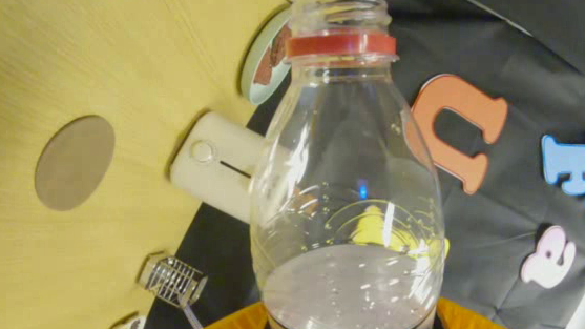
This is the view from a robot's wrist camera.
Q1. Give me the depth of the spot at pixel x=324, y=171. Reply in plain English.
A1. 9.0 cm, roughly.

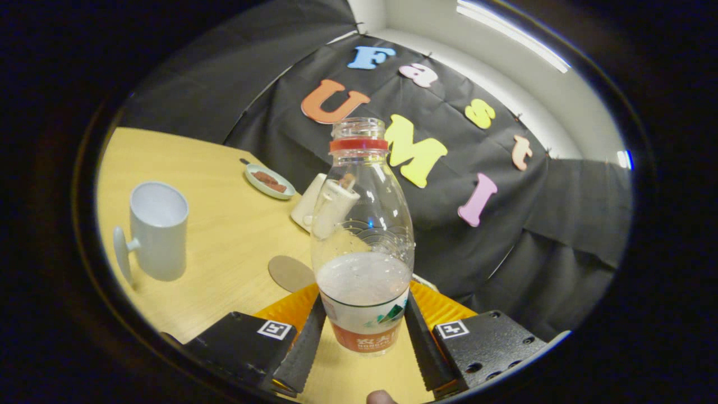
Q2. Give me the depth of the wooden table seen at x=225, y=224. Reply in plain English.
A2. 29.8 cm, roughly.

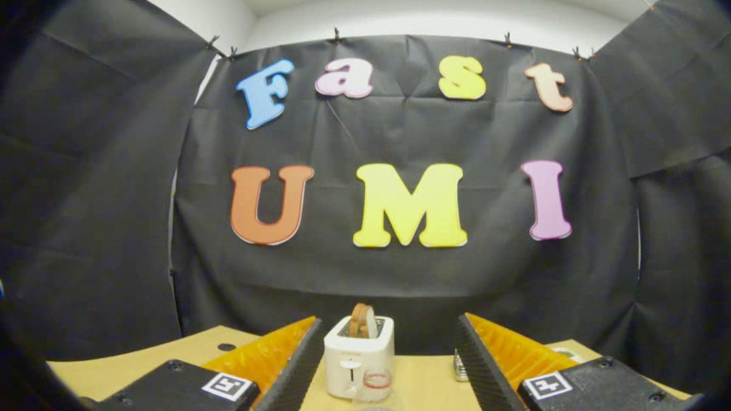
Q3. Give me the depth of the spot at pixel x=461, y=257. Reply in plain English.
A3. 75.8 cm, roughly.

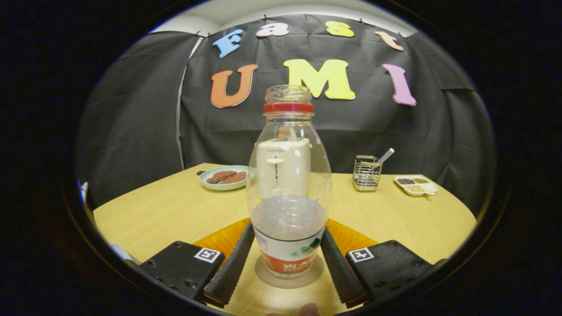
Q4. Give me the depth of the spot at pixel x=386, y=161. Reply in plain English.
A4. 55.4 cm, roughly.

